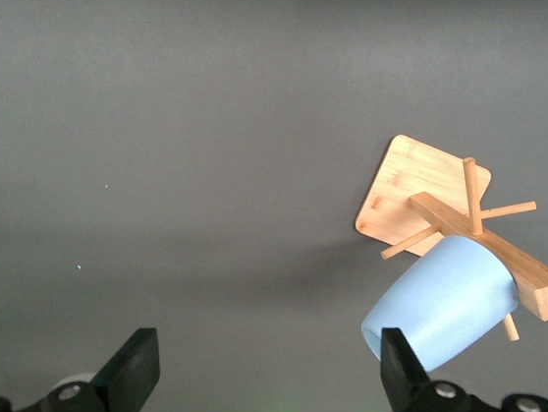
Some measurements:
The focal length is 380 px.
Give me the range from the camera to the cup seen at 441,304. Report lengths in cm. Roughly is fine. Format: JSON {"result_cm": 27}
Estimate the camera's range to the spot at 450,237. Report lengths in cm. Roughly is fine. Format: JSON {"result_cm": 32}
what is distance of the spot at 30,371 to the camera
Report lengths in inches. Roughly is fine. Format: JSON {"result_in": 28}
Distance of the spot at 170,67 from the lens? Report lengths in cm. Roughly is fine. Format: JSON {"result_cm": 57}
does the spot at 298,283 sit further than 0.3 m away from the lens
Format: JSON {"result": true}
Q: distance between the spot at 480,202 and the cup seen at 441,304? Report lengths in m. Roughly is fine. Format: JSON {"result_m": 0.37}
